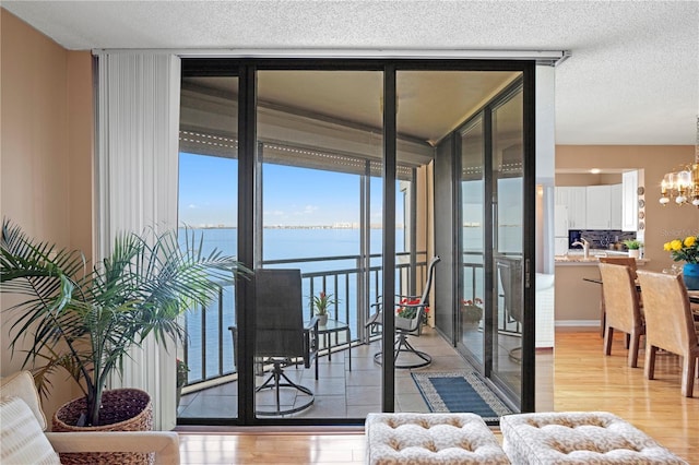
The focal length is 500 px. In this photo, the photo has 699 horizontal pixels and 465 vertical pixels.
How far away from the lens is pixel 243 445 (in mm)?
3113

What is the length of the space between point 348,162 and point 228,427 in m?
1.95

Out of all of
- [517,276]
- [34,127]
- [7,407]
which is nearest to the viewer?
[7,407]

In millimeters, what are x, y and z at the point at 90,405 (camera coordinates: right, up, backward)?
(-1353, -903, -2631)

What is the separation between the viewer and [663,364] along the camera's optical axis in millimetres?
5055

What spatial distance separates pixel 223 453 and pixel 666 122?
5297mm

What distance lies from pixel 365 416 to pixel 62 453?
1828 millimetres

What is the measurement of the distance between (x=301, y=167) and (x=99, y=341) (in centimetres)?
159

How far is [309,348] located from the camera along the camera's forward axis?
135 inches

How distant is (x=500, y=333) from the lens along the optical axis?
11.5 feet

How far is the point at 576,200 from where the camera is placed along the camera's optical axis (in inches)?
347

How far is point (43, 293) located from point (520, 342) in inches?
114

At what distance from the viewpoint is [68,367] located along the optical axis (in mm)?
2680

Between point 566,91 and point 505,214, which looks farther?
point 566,91

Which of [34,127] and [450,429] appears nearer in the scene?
[450,429]

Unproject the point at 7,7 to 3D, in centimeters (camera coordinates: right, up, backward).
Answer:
(-179, 118, -263)

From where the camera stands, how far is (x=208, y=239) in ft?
11.1

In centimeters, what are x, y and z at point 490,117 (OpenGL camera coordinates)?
(98, 79, -348)

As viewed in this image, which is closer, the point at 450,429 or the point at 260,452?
the point at 450,429

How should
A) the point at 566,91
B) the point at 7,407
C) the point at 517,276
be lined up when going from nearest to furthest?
the point at 7,407
the point at 517,276
the point at 566,91

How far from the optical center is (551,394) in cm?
338

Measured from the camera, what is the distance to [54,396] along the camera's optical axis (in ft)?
10.2

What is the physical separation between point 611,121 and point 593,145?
59.1 inches
